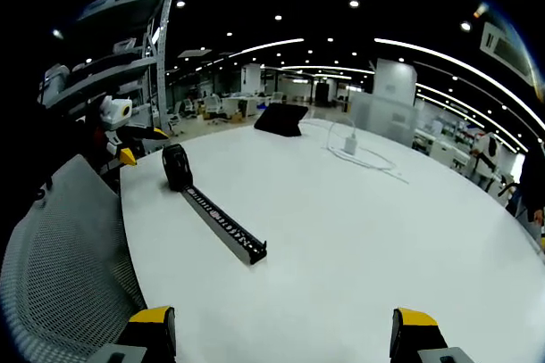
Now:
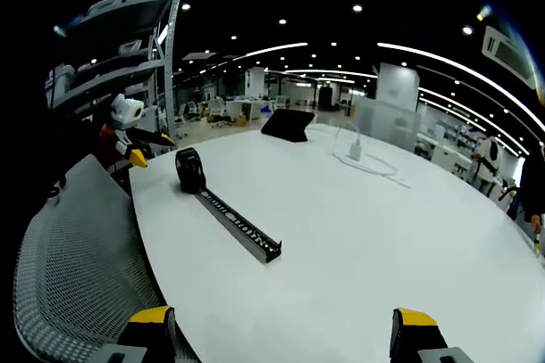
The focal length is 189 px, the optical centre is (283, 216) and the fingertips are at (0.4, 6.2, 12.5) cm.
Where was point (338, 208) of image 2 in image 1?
[330, 204]
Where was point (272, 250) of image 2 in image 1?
[257, 251]
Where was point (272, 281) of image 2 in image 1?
[257, 284]
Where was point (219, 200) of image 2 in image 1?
[204, 197]
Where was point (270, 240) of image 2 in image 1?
[254, 240]
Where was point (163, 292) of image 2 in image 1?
[144, 297]
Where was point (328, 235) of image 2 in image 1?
[319, 234]
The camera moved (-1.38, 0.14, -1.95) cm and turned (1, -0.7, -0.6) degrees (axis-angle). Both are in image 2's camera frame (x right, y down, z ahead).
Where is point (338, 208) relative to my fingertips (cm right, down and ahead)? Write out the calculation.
Same point in image 1: (330, 204)
Lens distortion: small
Corrected for the turn = (330, 204) rotated by (-1, 0.7, 0.6) degrees = (333, 208)
Disparity in x = 333 - 338 = -5 px, too small to triangulate
Depth by eye: about 33.1 cm
Right of the camera: about 9.8 cm
Down from the camera: about -1.6 cm
From the fingertips = (right, down, depth) - fingertips = (9.8, -1.6, 33.1) - (0.4, 6.2, 12.5) = (9.4, -7.8, 20.6) cm
If I closed now, would that point be between the fingertips? no
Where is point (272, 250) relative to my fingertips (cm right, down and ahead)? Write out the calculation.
Same point in image 1: (257, 251)
Lens distortion: small
Corrected for the turn = (257, 251) rotated by (-1, 0.7, 0.6) degrees = (259, 254)
Disparity in x = 259 - 272 = -13 px
Pixels from centre = 259 - 283 = -24 px
Depth = (focal length * move right - pixels from centre * move ahead) / disparity = (189 * (-1.38) - (-24) * (-1.95)) / (-13) = (-260.82 - 46.8) / (-13) = -307.62 / (-13) = 23.7 cm
Right of the camera = (x - centre x) * depth / focal length = (272 - 283) * 23.7 / 189 = -1.4 cm
Down from the camera = (y - centre y) * depth / focal length = (250 - 216) * 23.7 / 189 = 4.3 cm
From the fingertips = (right, down, depth) - fingertips = (-1.4, 4.3, 23.7) - (0.4, 6.2, 12.5) = (-1.8, -1.9, 11.2) cm
If I closed now, would that point be between the fingertips? no
